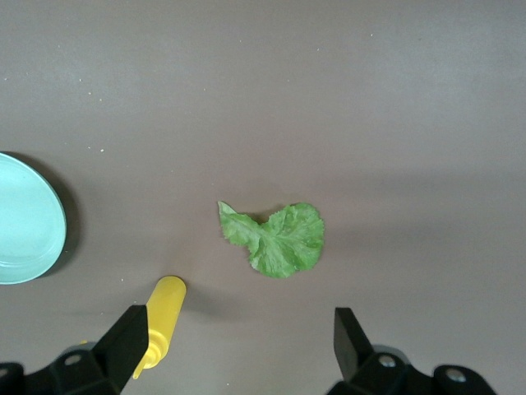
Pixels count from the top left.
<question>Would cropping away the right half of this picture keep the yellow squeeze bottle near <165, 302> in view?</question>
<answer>yes</answer>
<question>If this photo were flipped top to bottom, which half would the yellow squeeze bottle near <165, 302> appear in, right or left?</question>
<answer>left</answer>
